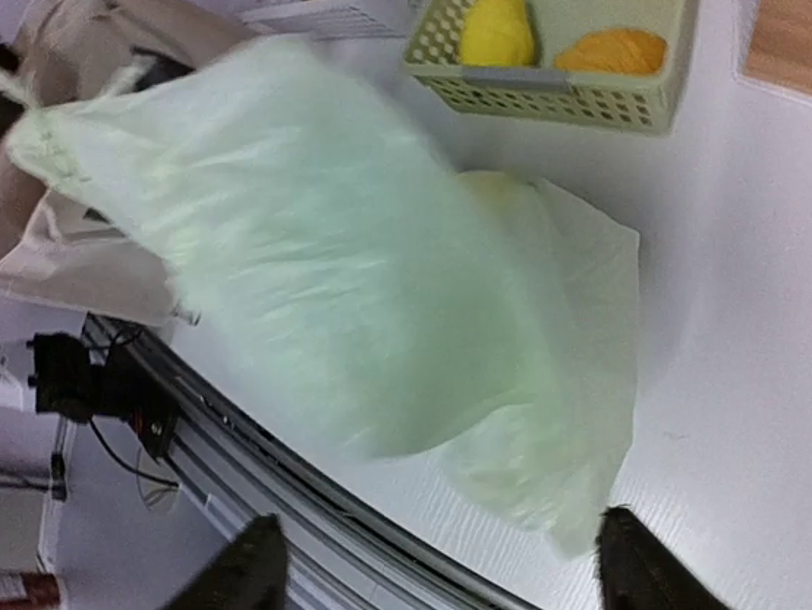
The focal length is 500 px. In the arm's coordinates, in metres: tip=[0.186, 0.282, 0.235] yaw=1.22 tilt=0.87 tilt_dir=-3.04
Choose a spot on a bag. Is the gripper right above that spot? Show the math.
Bag: at (30, 223)
Where the gripper would land: (614, 462)
Error right in the picture ≈ -0.328 m
Error up in the picture ≈ 0.151 m
Picture right, in the arm's axes = (cos(yaw), sin(yaw)) = (cos(1.22), sin(1.22)) = (0.344, 0.939)
Picture up, in the arm's axes = (-sin(yaw), cos(yaw)) = (-0.939, 0.344)
Move = error right × picture right + error up × picture up = -0.328 × (0.344, 0.939) + 0.151 × (-0.939, 0.344) = (-0.255, -0.256) m
Goal = tip + move = (0.186, 0.282) + (-0.255, -0.256) = (-0.069, 0.026) m
Distance to move = √((-0.255)² + (-0.256)²) = 0.361 m
Lined up (within 0.02 m)? 0.361 ≥ 0.02, so no
